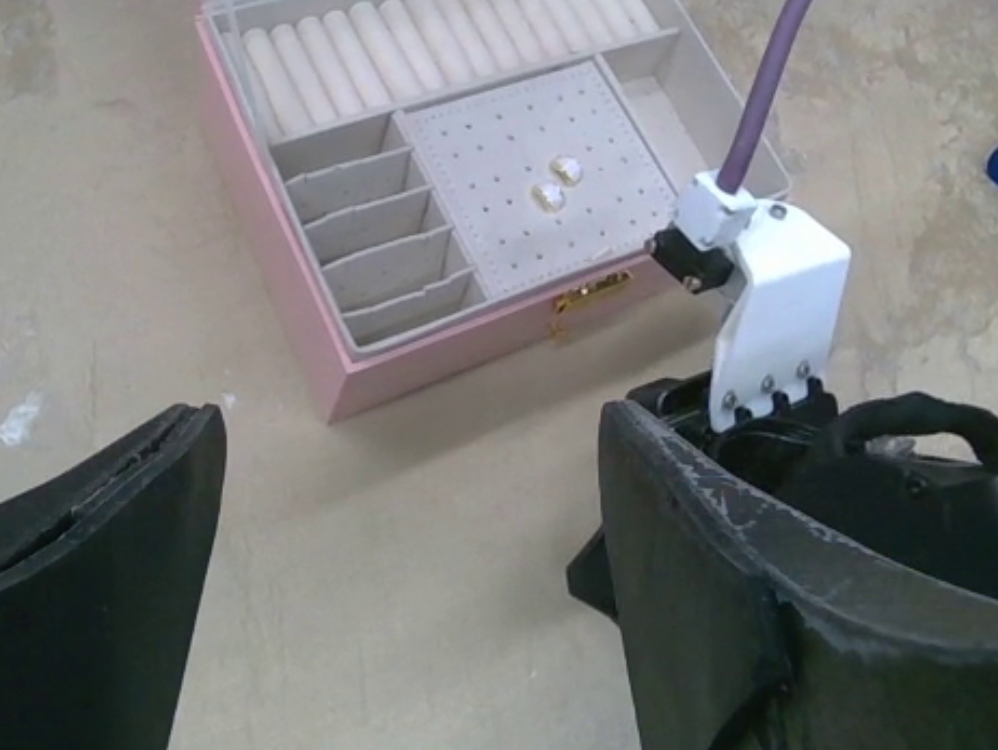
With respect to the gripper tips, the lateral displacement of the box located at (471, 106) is 1.5 centimeters right.
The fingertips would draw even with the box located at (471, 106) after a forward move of 25.3 centimeters.
